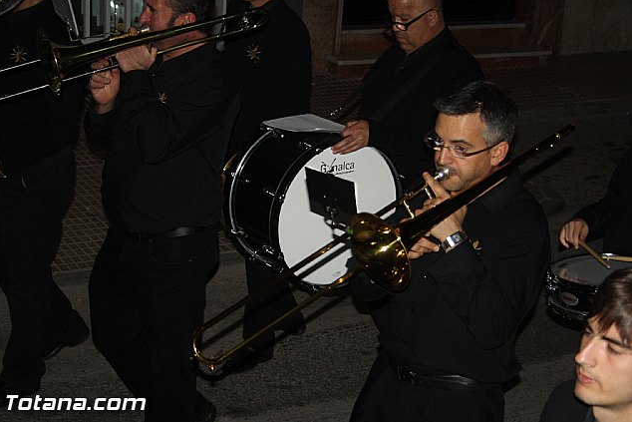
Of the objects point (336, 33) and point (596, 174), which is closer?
point (596, 174)

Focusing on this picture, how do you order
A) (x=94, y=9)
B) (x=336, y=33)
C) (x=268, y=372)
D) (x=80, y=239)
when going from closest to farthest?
(x=268, y=372), (x=80, y=239), (x=94, y=9), (x=336, y=33)

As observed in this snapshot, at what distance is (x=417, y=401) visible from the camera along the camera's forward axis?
381 cm

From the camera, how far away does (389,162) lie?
5.39 metres

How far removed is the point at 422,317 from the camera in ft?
12.3

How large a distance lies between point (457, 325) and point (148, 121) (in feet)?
5.15

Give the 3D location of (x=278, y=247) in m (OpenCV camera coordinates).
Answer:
(-0.19, 0.18, 5.21)

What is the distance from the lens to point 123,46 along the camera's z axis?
435cm

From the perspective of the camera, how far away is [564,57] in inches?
525

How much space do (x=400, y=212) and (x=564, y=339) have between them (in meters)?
2.97

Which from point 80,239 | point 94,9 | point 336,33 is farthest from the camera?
point 336,33

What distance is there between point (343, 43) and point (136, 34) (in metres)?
7.45

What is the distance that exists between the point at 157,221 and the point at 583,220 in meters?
1.94

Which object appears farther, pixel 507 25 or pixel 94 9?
pixel 507 25

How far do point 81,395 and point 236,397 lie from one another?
0.82 metres

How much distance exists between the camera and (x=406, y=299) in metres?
3.78

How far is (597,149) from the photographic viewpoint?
10.1 m

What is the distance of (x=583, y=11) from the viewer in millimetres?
13125

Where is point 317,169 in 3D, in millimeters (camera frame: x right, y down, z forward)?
(7, -207, 5156)

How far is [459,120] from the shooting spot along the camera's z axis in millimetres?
3693

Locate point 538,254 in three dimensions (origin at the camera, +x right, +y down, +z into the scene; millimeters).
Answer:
(779, 153, 3646)

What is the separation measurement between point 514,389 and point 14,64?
3255mm

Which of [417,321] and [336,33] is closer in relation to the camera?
[417,321]
